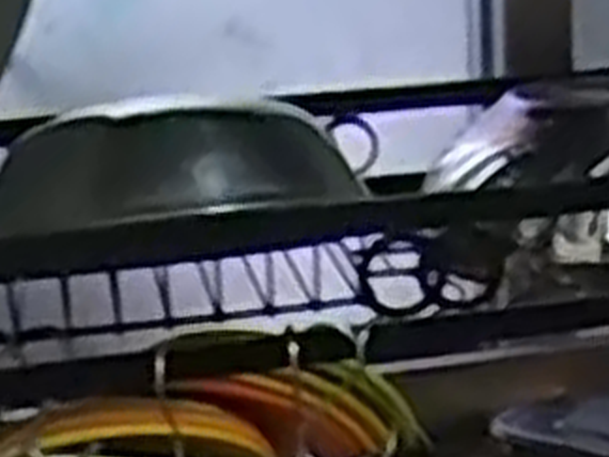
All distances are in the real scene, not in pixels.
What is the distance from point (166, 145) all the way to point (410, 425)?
20.8 centimetres

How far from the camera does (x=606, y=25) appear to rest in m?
1.062

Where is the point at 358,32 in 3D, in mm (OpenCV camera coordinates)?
(34, -123, 930)

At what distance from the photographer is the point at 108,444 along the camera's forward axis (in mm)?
641

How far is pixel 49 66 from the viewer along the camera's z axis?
92.5 centimetres

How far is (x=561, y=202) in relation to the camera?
60.0 centimetres

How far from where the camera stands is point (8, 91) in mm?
935

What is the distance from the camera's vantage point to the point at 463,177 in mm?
691

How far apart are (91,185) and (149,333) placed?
0.074 meters

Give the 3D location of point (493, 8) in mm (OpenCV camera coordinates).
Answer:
(116, -135, 901)

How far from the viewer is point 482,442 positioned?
93.5 cm

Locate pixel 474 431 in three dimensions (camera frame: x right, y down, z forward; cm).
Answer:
(11.0, 13.1, 93.6)

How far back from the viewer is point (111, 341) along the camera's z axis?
0.637 m

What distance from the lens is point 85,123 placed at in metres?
0.648
